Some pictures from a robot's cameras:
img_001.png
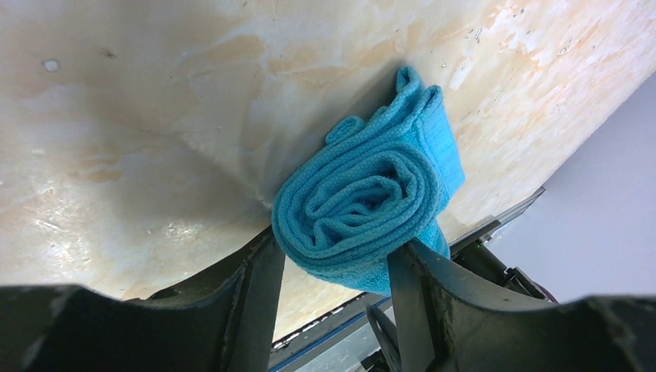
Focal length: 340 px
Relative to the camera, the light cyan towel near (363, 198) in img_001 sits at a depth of 122 mm.
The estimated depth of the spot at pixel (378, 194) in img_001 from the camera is 121 mm.
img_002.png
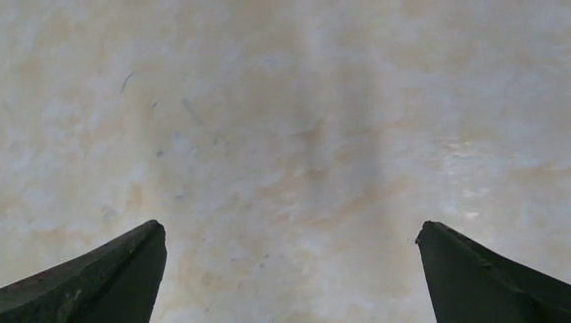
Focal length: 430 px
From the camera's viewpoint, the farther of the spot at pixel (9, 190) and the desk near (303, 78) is the spot at pixel (9, 190).
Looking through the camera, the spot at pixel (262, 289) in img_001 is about 104 mm away.
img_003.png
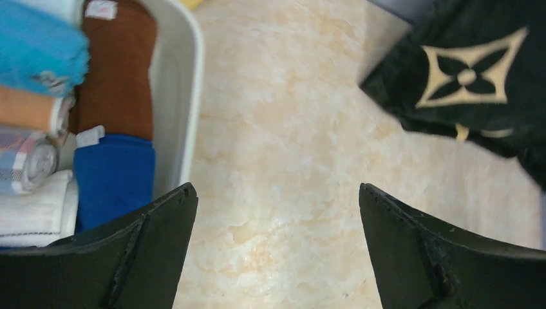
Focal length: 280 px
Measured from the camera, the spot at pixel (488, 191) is 620 mm away.
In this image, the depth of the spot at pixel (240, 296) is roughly 372 mm.
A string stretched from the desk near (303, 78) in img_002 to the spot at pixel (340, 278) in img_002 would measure 140 mm.
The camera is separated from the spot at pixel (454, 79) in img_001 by 154 mm.
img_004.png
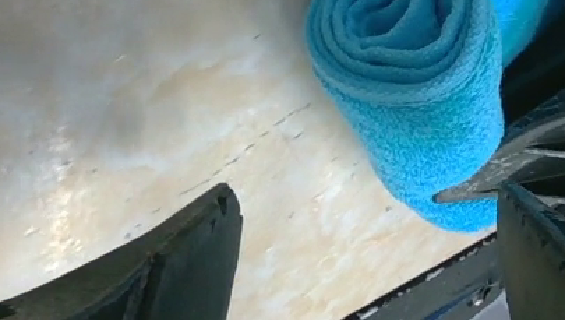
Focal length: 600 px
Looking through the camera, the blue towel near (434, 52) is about 148 mm away.
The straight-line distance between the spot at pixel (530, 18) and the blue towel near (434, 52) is 86 mm.
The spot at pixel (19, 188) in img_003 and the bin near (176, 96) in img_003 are 176 mm apart.
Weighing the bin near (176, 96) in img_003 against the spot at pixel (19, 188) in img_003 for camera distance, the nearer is the spot at pixel (19, 188) in img_003.
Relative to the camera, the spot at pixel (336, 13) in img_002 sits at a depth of 289 mm.
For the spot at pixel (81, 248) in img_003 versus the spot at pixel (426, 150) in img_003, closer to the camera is the spot at pixel (81, 248) in img_003.
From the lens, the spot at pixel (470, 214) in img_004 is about 231 mm away.
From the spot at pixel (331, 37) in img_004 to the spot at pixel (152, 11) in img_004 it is 46 mm.
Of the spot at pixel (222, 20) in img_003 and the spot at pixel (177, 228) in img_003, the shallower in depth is the spot at pixel (177, 228) in img_003.
